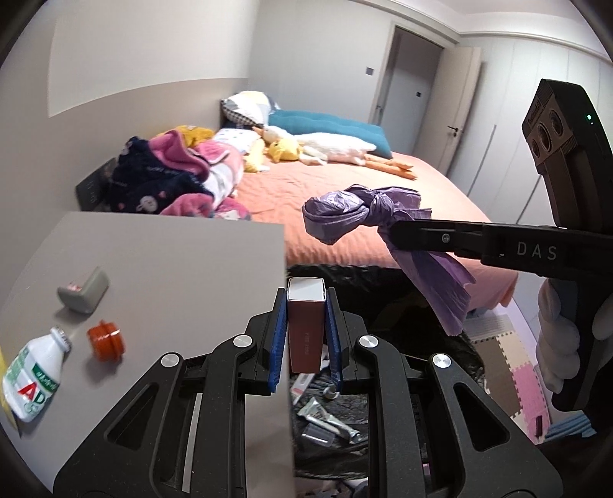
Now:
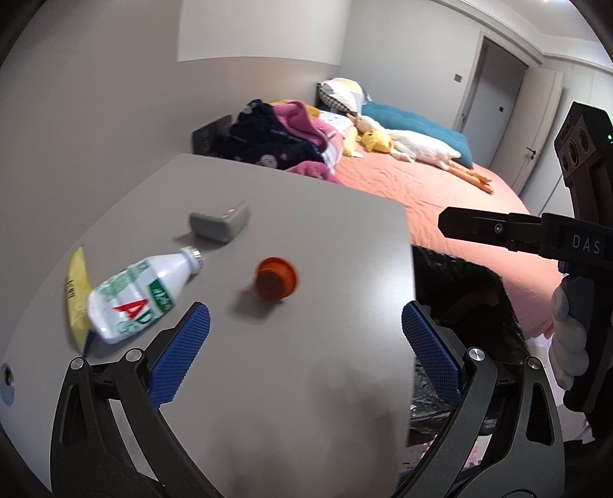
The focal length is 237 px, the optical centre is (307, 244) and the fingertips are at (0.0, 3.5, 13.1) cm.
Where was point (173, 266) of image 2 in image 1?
[47, 348]
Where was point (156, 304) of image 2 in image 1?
[43, 385]
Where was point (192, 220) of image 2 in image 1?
[61, 296]
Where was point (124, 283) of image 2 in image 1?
[18, 369]
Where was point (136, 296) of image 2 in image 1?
[27, 380]
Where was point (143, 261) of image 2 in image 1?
[26, 346]
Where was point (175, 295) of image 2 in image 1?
[55, 375]
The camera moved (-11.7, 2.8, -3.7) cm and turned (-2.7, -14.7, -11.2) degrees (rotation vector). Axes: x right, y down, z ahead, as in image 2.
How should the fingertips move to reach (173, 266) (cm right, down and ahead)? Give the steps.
Same point in image 1: (47, 348)
Lens distortion: too large to triangulate
Estimated depth ~ 21.4 cm
Right of the camera ~ -13.7 cm
Down from the camera ~ 2.2 cm
Offset = (right, down, depth) - fingertips = (-13.7, 2.2, 21.4) - (0.0, 3.5, 13.1) = (-13.7, -1.3, 8.3) cm
Would closing now pinch that exact spot? no
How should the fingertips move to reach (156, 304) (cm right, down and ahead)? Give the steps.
Same point in image 1: (43, 385)
Lens distortion: too large to triangulate
Estimated depth ~ 19.2 cm
Right of the camera ~ -14.7 cm
Down from the camera ~ 5.9 cm
Offset = (right, down, depth) - fingertips = (-14.7, 5.9, 19.2) - (0.0, 3.5, 13.1) = (-14.7, 2.4, 6.1) cm
Would closing now pinch that exact spot? no
